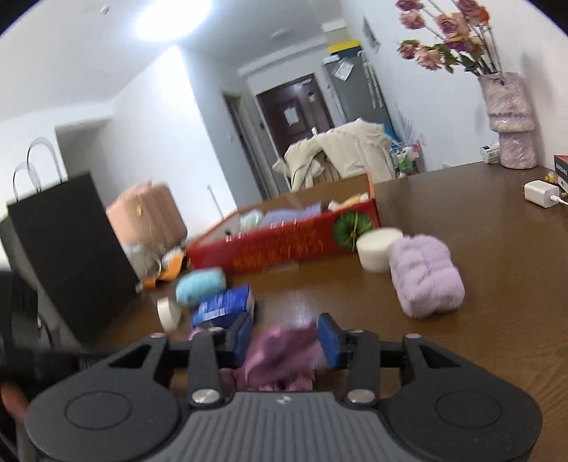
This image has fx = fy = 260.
Comparing how far the point at (348, 87) and the point at (257, 132) are from the camera, the farther is the point at (257, 132).
The depth at the point at (117, 144) is 2.91m.
The point at (431, 309) lies at roughly 0.19m from the camera.
The point at (277, 114) sits 4.34m from the camera.
